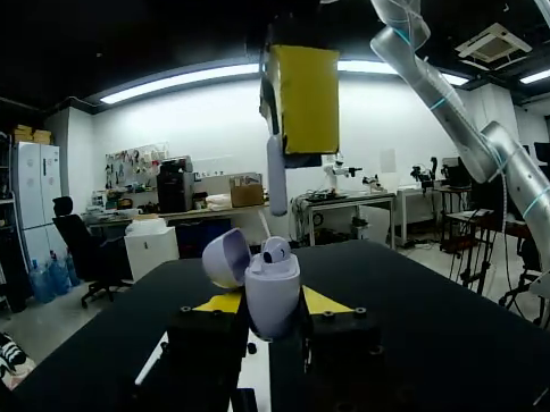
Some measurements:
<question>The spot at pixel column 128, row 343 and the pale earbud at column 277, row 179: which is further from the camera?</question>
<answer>My answer is the spot at pixel column 128, row 343.</answer>
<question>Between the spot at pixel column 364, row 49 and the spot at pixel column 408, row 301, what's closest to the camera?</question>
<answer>The spot at pixel column 408, row 301 sits closer.</answer>
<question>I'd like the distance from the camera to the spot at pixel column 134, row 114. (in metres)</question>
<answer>The camera is 3.08 metres from the spot at pixel column 134, row 114.</answer>
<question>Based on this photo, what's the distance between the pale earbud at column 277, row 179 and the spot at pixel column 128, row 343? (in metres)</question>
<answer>Straight line: 0.37 metres.</answer>
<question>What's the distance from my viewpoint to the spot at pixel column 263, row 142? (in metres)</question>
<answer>It's about 3.08 metres away.</answer>
